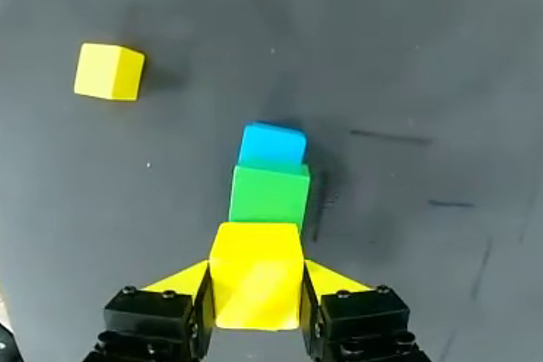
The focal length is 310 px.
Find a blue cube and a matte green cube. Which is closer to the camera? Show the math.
Blue cube: at (266, 142), depth ≈ 14.8 cm
Matte green cube: at (269, 193), depth ≈ 12.2 cm
Depths: 12.2 < 14.8
Closer to the camera: matte green cube
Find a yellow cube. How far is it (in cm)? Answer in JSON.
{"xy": [107, 67], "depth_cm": 15.2}
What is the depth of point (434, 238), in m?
0.17
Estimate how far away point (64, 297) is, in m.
0.22
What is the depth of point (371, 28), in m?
0.16
